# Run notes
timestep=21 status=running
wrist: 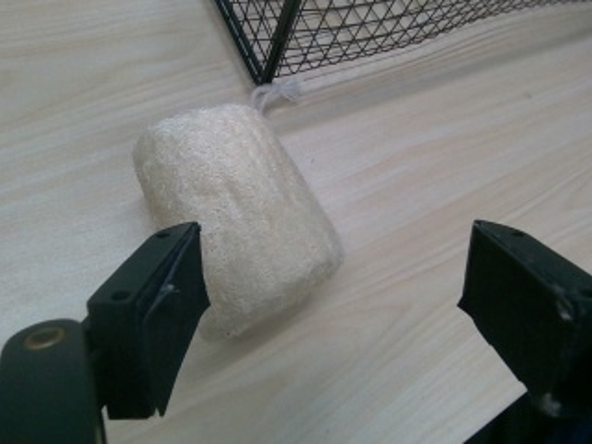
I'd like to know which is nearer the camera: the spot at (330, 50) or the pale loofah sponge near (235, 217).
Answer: The pale loofah sponge near (235, 217).
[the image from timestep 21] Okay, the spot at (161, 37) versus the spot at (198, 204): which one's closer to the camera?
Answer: The spot at (198, 204).
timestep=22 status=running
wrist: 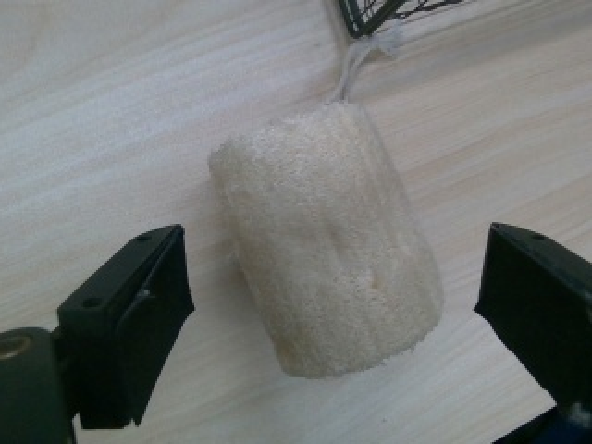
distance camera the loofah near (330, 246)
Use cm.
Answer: 11.6 cm.
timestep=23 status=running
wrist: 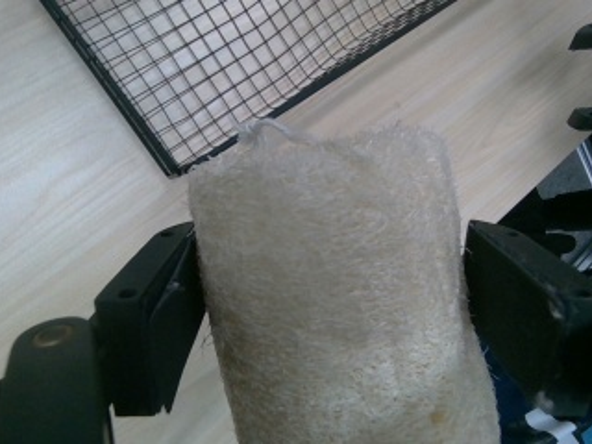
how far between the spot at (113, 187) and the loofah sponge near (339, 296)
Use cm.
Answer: 22.8 cm.
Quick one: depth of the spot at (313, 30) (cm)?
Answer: 30.4 cm.
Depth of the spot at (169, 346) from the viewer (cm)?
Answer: 7.5 cm.
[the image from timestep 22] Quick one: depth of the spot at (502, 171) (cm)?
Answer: 19.5 cm.
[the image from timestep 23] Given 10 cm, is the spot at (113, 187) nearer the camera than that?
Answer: No.
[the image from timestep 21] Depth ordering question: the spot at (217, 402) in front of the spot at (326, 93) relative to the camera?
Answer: Yes.
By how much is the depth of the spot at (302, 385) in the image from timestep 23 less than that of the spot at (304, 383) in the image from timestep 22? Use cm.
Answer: 10.2 cm.
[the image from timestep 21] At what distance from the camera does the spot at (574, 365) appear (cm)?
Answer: 6.8 cm.
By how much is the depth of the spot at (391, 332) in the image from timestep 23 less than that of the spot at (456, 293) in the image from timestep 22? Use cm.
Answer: 11.8 cm.
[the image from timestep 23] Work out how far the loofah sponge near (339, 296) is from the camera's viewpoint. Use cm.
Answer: 7.6 cm.
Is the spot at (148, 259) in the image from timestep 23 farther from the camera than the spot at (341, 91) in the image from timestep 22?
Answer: No.
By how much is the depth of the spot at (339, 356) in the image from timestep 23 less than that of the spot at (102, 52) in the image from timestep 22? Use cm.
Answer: 7.5 cm.
